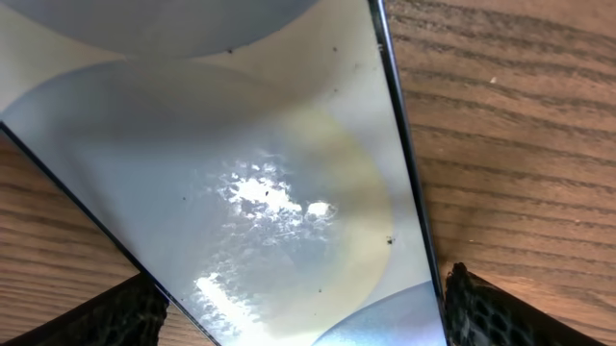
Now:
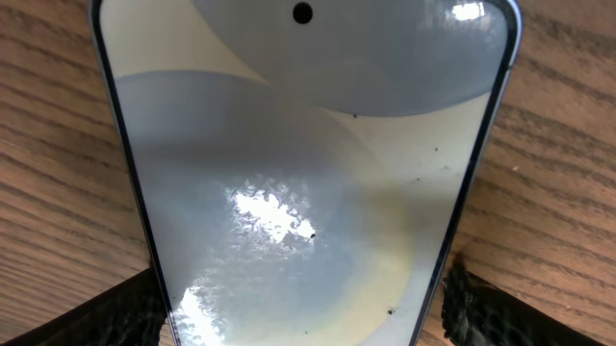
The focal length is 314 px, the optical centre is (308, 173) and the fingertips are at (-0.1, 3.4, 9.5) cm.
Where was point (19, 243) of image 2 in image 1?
[7, 261]
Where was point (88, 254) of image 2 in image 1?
[77, 258]
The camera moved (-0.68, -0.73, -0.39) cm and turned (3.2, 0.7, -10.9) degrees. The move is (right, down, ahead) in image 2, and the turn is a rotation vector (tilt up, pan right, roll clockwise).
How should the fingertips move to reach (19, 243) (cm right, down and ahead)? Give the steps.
Match in image 1: (7, 261)
Lens distortion: small
With the camera's turn undone = (7, 261) rotated by (-3.2, -0.7, 10.9) degrees = (-17, 220)
Shift in x = -17 − 19 = -36 px
Pixels from centre = -17 − 308 = -325 px
Depth = (focal length × move right − pixels from centre × move ahead) / shift = (314 × (-0.68) − (-325) × (-0.39)) / (-36) = (-213.52 − 126.75) / (-36) = -340.27 / (-36) = 9.5 cm
Right of the camera = (x − centre x) × depth / focal length = (19 − 308) × 9.5 / 314 = -8.7 cm
Down from the camera = (y − centre y) × depth / focal length = (243 − 173) × 9.5 / 314 = 2.1 cm
From the fingertips = (right, down, depth) − fingertips = (-8.7, 2.1, 9.5) − (-0.1, 3.4, 9.5) = (-8.6, -1.3, 0.0) cm
Between the fingers? no
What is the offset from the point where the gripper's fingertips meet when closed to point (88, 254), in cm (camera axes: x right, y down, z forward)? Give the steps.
Match in image 1: (77, 258)
Lens distortion: small
With the camera's turn undone = (77, 258) rotated by (-3.2, -0.7, 10.9) degrees = (54, 231)
Shift in x = 54 − 88 = -34 px
Pixels from centre = 54 − 308 = -254 px
Depth = (focal length × move right − pixels from centre × move ahead) / shift = (314 × (-0.68) − (-254) × (-0.39)) / (-34) = (-213.52 − 99.06) / (-34) = -312.58 / (-34) = 9.2 cm
Right of the camera = (x − centre x) × depth / focal length = (88 − 308) × 9.2 / 314 = -6.4 cm
Down from the camera = (y − centre y) × depth / focal length = (254 − 173) × 9.2 / 314 = 2.4 cm
From the fingertips = (right, down, depth) − fingertips = (-6.4, 2.4, 9.2) − (-0.1, 3.4, 9.5) = (-6.3, -1.0, -0.3) cm
Between the fingers? no
